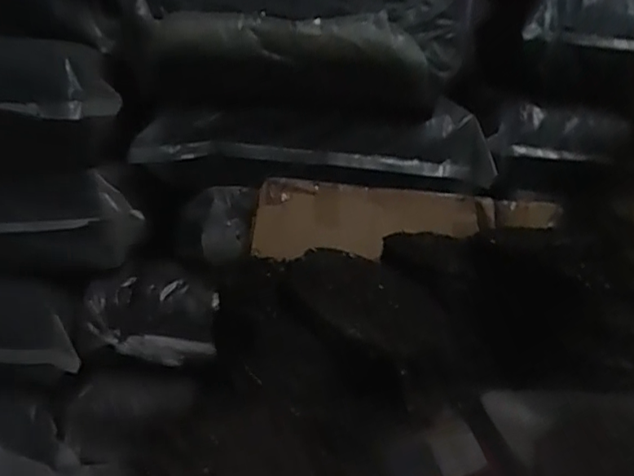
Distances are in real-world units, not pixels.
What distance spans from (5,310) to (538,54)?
1056mm

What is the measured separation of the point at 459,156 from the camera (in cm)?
106.4

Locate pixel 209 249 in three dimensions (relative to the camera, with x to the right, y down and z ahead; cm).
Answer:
(-19.8, 2.0, 105.8)

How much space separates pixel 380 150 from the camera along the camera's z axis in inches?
41.58

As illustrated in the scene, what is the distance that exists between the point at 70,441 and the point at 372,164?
751mm

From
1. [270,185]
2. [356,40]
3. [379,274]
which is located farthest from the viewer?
[270,185]

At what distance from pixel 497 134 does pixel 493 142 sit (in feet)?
0.053

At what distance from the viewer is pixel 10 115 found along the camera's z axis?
3.036 ft

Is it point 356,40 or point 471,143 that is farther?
point 471,143

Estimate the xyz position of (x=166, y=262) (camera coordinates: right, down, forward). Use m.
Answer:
(-0.280, 0.046, 1.068)

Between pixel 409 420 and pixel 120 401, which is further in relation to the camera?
pixel 120 401

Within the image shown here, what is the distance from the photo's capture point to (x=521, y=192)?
1.072 metres

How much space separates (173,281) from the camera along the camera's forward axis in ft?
3.543

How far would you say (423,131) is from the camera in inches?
41.40

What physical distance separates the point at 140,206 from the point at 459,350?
24.53 inches

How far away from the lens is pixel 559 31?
1013 millimetres

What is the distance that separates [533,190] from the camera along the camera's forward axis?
107.1 cm

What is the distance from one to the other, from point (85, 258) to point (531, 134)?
0.855 meters

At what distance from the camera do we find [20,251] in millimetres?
1035

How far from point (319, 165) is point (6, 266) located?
595 mm

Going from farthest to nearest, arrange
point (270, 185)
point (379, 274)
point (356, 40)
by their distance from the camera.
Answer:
1. point (270, 185)
2. point (356, 40)
3. point (379, 274)

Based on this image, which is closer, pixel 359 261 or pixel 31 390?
pixel 359 261

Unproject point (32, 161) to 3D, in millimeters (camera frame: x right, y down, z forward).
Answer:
(-502, -134, 1012)
